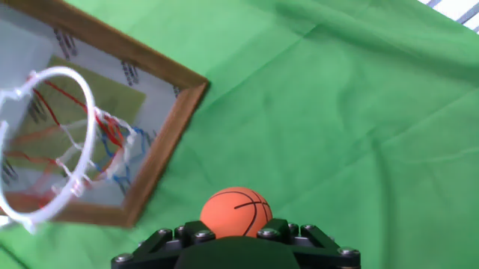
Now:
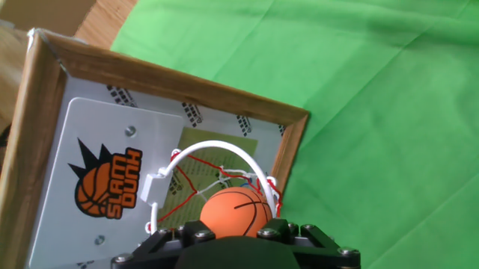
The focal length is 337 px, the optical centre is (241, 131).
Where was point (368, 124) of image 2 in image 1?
[259, 103]
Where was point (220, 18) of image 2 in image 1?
out of view
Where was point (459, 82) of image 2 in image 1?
[345, 78]
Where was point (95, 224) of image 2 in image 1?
out of view
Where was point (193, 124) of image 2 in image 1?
[66, 55]
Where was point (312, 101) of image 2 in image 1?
[214, 71]
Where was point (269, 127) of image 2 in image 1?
[162, 85]
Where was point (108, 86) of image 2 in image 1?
out of view
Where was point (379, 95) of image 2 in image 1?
[273, 77]
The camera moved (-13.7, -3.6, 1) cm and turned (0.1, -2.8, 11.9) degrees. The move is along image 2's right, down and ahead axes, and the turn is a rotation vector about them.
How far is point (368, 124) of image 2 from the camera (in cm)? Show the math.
In image 1: (259, 103)
Lens distortion: small
Without the rotation = (259, 103) rotated by (-0.1, 2.8, -11.9) degrees = (269, 99)
Shift in x = 269 - 368 = -99 px
Pixels from centre = 269 - 241 = 28 px
Depth = (focal length × move right - pixels from centre × move ahead) / shift = (337 × (-13.7) - 28 × 1) / (-99) = (-4616.9 - 28) / (-99) = -4644.9 / (-99) = 46.9 cm
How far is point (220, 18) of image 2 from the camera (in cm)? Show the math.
In image 1: out of view, so can't triangulate
Depth ≈ 54.2 cm
